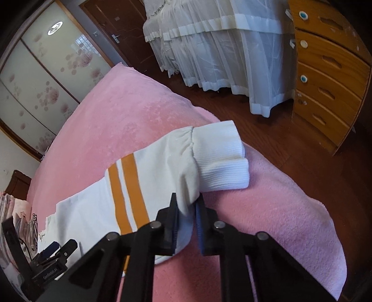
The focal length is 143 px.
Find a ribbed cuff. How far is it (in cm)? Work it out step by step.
Location: (221, 160)
Edge pixels: (195, 161), (245, 152)
Apparent size = sqrt((245 - 195)**2 + (161 - 152)**2) = 51 px
Real size ~ 4.6 cm
Depth = focal length * real size / apparent size = 143 * 4.6 / 51 = 12.9 cm
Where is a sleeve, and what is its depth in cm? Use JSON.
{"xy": [162, 167], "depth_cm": 14.8}
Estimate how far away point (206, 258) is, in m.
0.096
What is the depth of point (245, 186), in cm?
11.3
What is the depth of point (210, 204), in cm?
12.1
